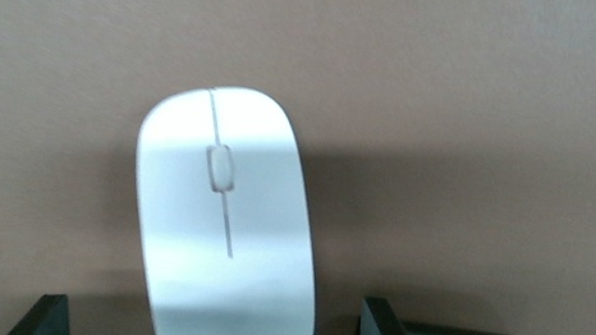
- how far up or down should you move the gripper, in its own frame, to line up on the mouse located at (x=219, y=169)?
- 1.8 inches up
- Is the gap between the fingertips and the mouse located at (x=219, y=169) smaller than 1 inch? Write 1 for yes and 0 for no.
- 0
